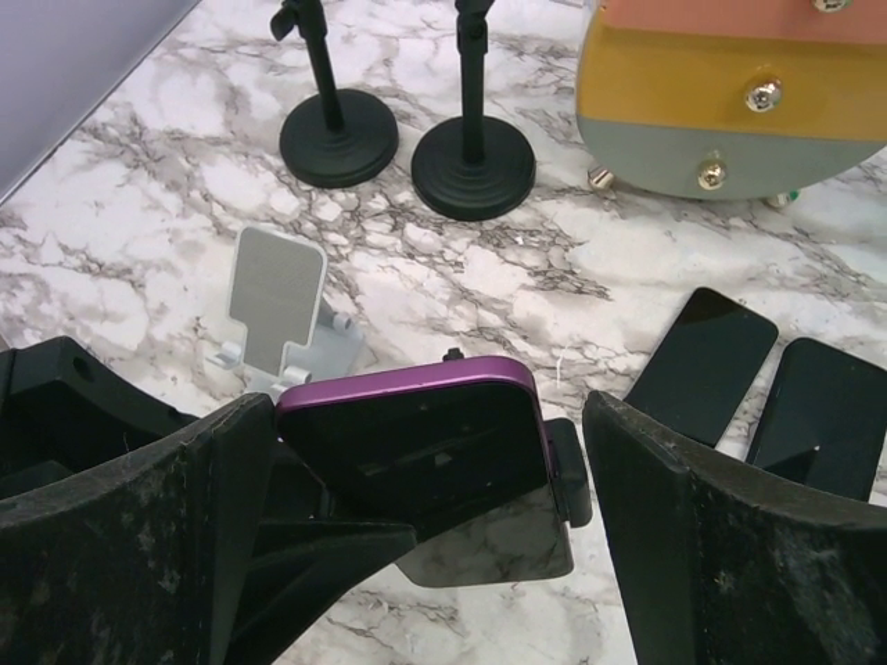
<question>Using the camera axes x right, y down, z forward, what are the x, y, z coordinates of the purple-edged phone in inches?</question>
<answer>(-0.2, 1.2, 6.1)</answer>
